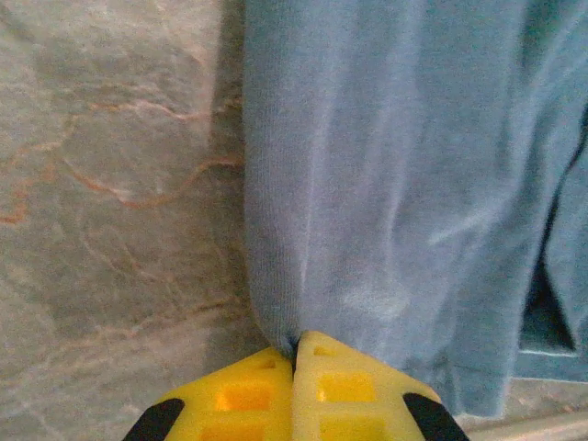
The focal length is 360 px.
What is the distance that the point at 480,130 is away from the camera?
11.6 cm

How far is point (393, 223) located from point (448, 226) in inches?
0.91

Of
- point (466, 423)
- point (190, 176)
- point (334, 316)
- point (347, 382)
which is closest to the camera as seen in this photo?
point (347, 382)

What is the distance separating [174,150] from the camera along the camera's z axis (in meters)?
0.09

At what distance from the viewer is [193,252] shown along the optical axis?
10.0 cm

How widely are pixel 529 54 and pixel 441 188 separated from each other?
51 mm

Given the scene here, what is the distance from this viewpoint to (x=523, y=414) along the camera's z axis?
0.669ft

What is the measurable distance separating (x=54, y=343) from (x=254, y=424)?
0.210ft

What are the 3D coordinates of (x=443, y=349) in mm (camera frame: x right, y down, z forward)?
(60, 50, 140)

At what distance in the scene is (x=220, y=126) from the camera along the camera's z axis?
0.302 feet

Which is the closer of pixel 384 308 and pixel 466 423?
pixel 384 308

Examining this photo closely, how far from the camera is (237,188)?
99 mm

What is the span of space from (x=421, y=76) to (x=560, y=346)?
5.64 inches

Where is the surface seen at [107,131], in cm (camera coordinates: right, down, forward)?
(-4.2, -2.1, 8.3)

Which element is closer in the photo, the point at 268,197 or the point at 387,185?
the point at 268,197

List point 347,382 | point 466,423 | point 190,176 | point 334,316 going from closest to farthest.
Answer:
point 347,382 → point 190,176 → point 334,316 → point 466,423

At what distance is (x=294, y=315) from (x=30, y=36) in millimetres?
83

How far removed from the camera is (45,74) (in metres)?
0.07

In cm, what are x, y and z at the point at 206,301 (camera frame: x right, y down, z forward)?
(-2.4, 2.4, 10.6)

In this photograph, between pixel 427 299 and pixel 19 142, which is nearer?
pixel 19 142

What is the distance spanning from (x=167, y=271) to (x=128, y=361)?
0.03 m

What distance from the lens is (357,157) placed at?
0.10m

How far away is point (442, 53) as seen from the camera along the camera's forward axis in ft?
0.34
